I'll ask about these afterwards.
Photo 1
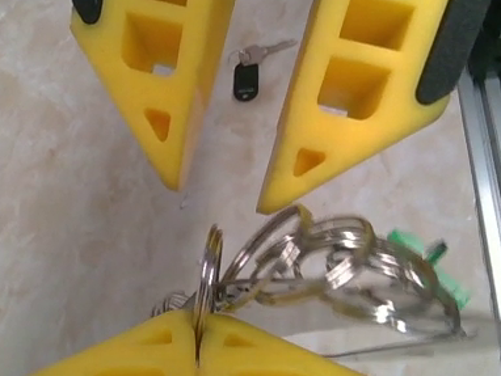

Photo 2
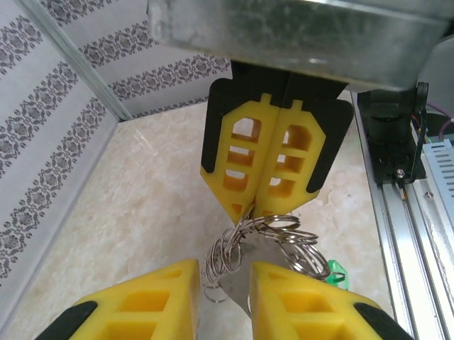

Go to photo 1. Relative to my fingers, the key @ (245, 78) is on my right.
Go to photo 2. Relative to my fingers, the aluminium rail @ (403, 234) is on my right.
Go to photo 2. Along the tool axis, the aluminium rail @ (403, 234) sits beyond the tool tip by 25 cm.
